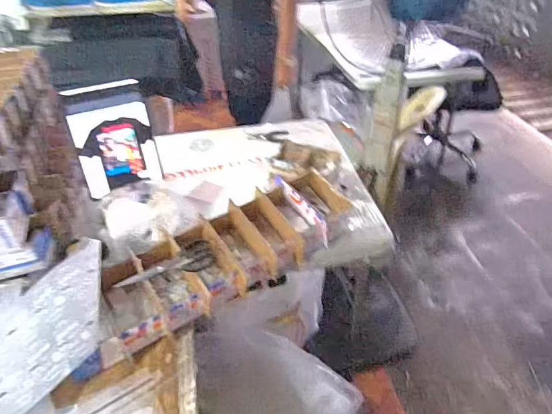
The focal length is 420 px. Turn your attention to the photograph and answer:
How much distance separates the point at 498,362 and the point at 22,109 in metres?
1.840

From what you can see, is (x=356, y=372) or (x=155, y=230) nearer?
(x=155, y=230)

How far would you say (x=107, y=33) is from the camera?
196.5cm

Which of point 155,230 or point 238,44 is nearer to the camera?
point 155,230

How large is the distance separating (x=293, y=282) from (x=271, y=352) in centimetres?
22.4

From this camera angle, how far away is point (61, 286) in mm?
779

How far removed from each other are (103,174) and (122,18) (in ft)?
4.307

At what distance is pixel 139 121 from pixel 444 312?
1546 millimetres

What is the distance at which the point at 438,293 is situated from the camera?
1.957m

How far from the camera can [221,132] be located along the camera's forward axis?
146.9 cm

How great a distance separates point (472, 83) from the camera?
1.967m

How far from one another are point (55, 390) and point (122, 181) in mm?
453

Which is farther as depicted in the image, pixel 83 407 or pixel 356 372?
pixel 356 372

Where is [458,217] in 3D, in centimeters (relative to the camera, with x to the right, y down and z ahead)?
(113.1, 5.5, 255.1)

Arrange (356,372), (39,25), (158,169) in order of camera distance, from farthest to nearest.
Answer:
(39,25), (356,372), (158,169)

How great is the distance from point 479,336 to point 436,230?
57.3 centimetres

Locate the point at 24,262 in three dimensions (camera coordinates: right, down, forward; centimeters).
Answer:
(-48.3, 10.1, 85.0)

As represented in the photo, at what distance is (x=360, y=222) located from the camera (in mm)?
1026

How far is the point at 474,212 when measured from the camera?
8.251ft

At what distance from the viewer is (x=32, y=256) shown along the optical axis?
0.844 metres

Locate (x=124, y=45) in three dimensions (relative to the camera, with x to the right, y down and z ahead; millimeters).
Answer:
(-735, -794, 2002)

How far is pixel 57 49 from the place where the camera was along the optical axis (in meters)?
1.888

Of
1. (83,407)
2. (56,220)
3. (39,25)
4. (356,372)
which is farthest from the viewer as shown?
(39,25)
